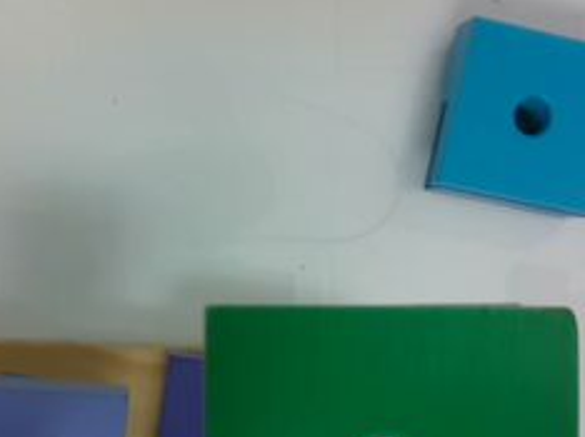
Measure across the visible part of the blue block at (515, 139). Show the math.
Actual span ≈ 7.1 cm
Endpoints: (504, 200), (535, 31)
Apparent span = sqrt((535 - 504)^2 + (200 - 31)^2) = 172 px
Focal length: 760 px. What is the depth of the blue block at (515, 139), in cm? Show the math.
Distance from the camera = focal length * actual span / apparent span = 760 * 7.1 / 172 = 31.4 cm
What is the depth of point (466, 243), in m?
0.352
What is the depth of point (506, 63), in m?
0.322
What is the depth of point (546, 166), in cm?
32.7
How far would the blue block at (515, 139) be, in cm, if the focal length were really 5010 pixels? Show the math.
Distance from the camera = focal length * actual span / apparent span = 5010 * 7.1 / 172 = 206.8 cm
